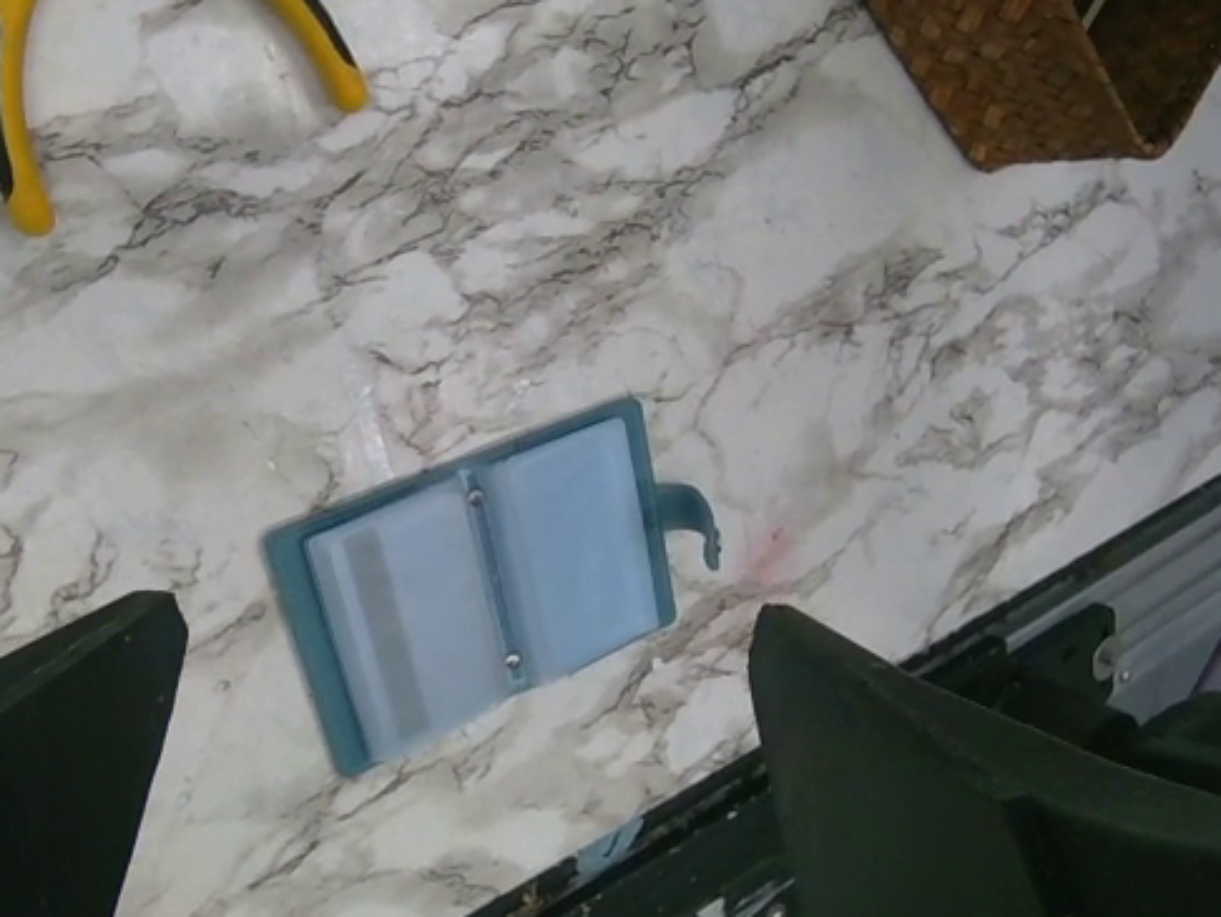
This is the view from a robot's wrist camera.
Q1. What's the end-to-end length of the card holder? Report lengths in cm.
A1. 17.2 centimeters

